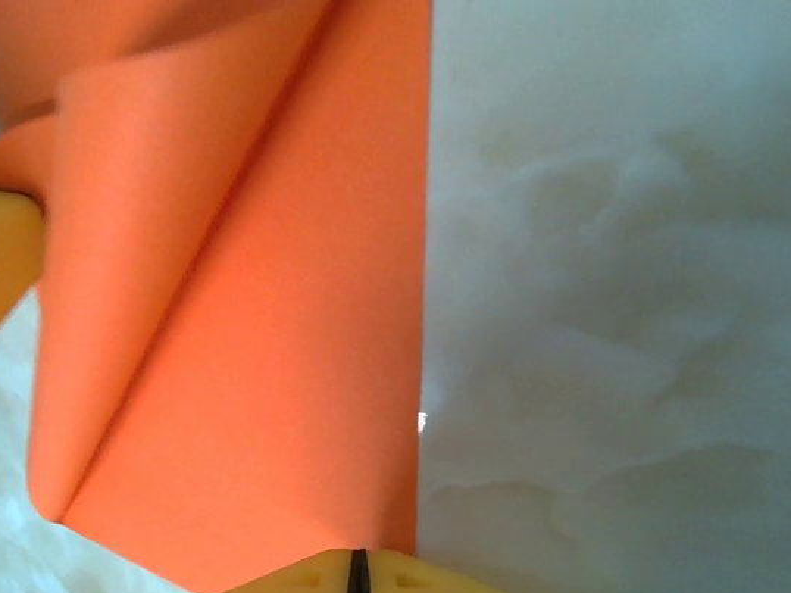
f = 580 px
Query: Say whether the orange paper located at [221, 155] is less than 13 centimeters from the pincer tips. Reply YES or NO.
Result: YES
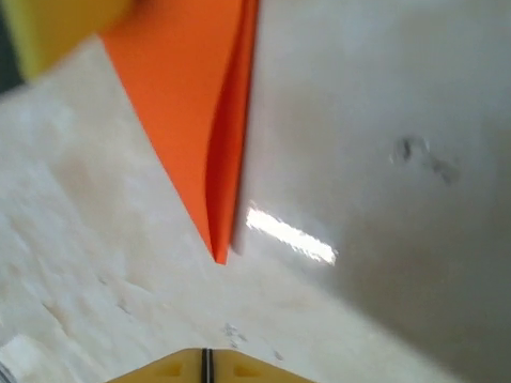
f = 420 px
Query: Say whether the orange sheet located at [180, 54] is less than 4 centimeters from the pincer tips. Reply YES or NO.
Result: NO
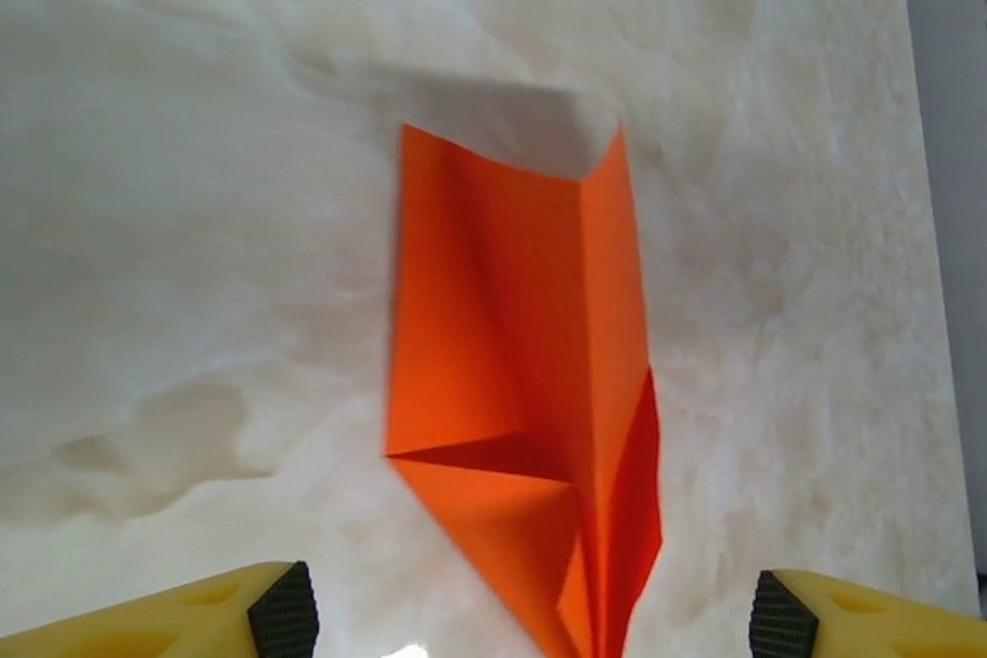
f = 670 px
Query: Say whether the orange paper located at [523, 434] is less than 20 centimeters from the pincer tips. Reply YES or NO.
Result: YES
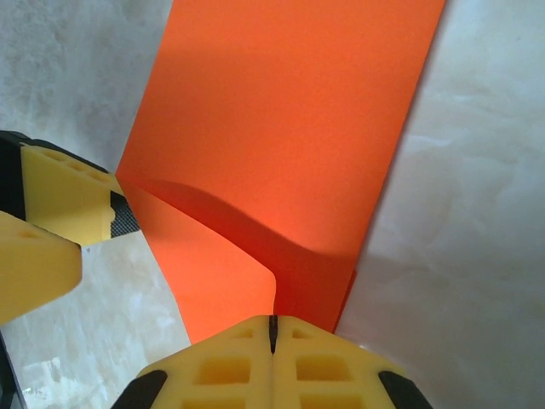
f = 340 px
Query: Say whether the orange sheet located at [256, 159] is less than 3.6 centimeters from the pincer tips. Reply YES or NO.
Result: NO
